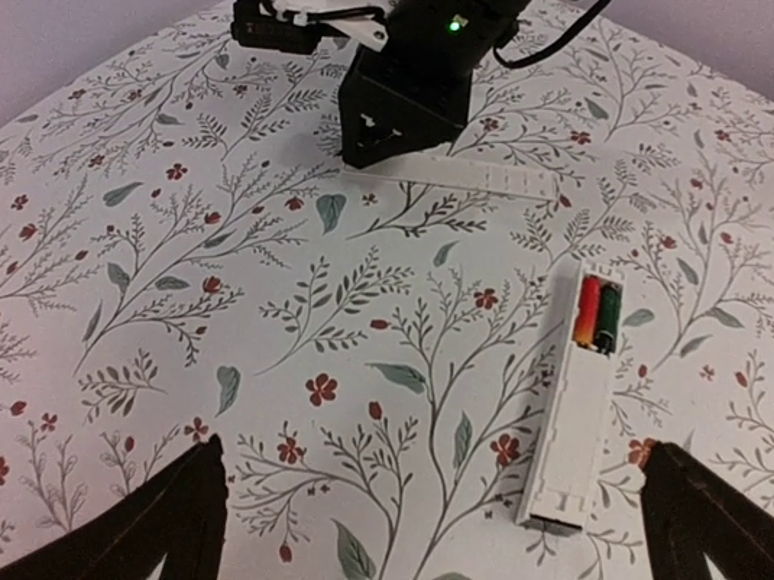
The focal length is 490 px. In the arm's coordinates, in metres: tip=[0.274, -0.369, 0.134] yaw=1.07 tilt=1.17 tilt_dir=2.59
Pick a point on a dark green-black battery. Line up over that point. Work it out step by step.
Dark green-black battery: pixel (608, 311)
Where the gripper would land: (407, 535)
Offset right in the picture ≈ 0.104 m
Offset up in the picture ≈ 0.109 m
Picture right, in the arm's axes = (cos(yaw), sin(yaw)) = (cos(1.07), sin(1.07)) = (0.480, 0.877)
Picture up, in the arm's axes = (-sin(yaw), cos(yaw)) = (-0.877, 0.480)
Move = offset right × picture right + offset up × picture up = 0.104 × (0.480, 0.877) + 0.109 × (-0.877, 0.480) = (-0.046, 0.144) m
Target = tip + move = (0.274, -0.369) + (-0.046, 0.144) = (0.228, -0.225) m
Length of the move = √((-0.046)² + 0.144²) = 0.151 m
Lined up to begin with (within 0.02 m)? 0.151 ≥ 0.02, so no
